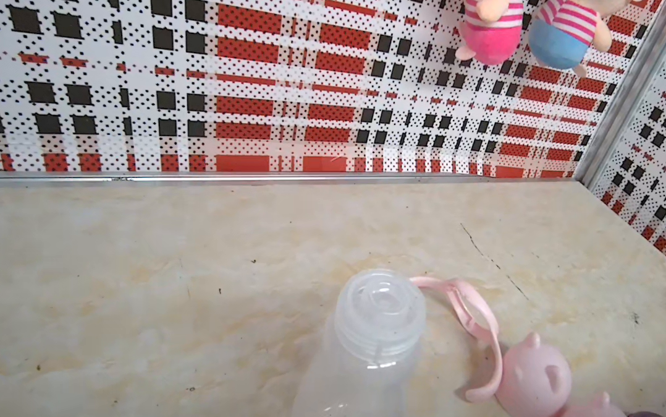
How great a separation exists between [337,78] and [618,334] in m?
0.481

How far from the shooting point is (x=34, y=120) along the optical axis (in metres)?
0.528

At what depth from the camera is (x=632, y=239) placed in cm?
63.7

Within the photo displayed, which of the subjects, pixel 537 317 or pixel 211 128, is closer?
pixel 537 317

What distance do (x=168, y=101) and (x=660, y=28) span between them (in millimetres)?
801

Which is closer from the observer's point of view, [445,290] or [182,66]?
[445,290]

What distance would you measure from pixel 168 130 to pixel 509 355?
0.470 metres

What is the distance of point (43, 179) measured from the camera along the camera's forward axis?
0.538m

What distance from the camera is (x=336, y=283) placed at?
445 millimetres

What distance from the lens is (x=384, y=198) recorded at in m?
0.592

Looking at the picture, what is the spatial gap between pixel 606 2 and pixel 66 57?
630mm

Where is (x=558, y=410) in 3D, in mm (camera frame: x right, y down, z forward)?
(196, 165, 323)

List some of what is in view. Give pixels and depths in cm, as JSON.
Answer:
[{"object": "pink dome caps", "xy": [535, 390], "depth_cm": 32.4}, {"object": "table", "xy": [83, 309], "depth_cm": 38.2}]

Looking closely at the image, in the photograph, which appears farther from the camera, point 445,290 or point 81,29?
point 81,29

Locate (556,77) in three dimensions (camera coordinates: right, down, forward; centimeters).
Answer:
(40.3, -22.2, 68.8)

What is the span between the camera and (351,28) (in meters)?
0.554

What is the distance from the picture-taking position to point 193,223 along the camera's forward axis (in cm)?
48.6

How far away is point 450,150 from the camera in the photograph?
0.723 meters
